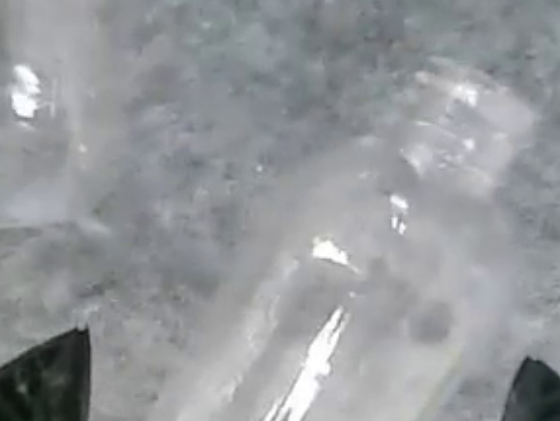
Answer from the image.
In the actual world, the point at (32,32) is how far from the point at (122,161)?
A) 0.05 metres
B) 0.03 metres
B)
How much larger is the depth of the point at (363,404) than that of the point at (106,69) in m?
0.03 metres
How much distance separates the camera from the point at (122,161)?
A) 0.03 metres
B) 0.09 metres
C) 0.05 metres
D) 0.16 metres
D)
